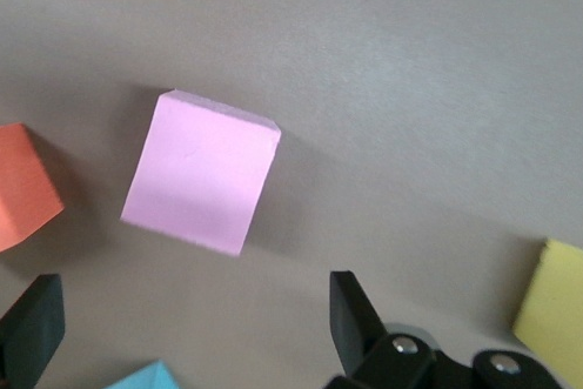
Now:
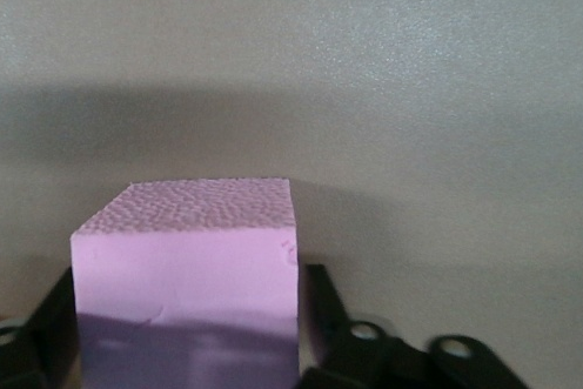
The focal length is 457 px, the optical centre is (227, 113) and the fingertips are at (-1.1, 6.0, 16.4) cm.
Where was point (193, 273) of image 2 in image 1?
[219, 137]
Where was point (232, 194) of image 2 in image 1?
[243, 114]
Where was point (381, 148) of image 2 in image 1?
[333, 123]
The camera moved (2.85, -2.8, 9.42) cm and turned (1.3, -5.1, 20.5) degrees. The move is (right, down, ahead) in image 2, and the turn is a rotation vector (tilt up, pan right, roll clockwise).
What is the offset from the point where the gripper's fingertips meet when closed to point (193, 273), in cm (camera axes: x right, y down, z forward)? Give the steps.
In image 1: (219, 137)
Lens distortion: small
Without the rotation = (219, 137) rotated by (-1.3, 5.1, -20.5) degrees = (270, 141)
Parallax in y = 141 − 273 = -132 px
Pixels from centre = 141 − 113 = 28 px
Depth = (focal length × move down − pixels from centre × move ahead) / parallax = (457 × (-2.8) − 28 × 9.42) / (-132) = (-1279.6 − 263.76) / (-132) = -1543.36 / (-132) = 11.7 cm
Right of the camera = (x − centre x) × depth / focal length = (193 − 227) × 11.7 / 457 = -0.9 cm
Down from the camera = (y − centre y) × depth / focal length = (273 − 113) × 11.7 / 457 = 4.1 cm
Offset = (right, down, depth) − fingertips = (-0.9, 4.1, 11.7) − (-1.1, 6.0, 16.4) = (0.2, -1.9, -4.7) cm
Would closing now pinch that exact spot? no
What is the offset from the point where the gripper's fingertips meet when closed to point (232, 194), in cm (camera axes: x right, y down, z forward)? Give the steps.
In image 1: (243, 114)
Lens distortion: small
Without the rotation = (243, 114) rotated by (-1.3, 5.1, -20.5) degrees = (284, 111)
Parallax in y = 111 − 194 = -83 px
Pixels from centre = 111 − 113 = -2 px
Depth = (focal length × move down − pixels from centre × move ahead) / parallax = (457 × (-2.8) − (-2) × 9.42) / (-83) = (-1279.6 − (-18.84)) / (-83) = -1260.76 / (-83) = 15.2 cm
Right of the camera = (x − centre x) × depth / focal length = (232 − 227) × 15.2 / 457 = 0.2 cm
Down from the camera = (y − centre y) × depth / focal length = (194 − 113) × 15.2 / 457 = 2.7 cm
Offset = (right, down, depth) − fingertips = (0.2, 2.7, 15.2) − (-1.1, 6.0, 16.4) = (1.3, -3.3, -1.2) cm
Would closing now pinch that exact spot? no
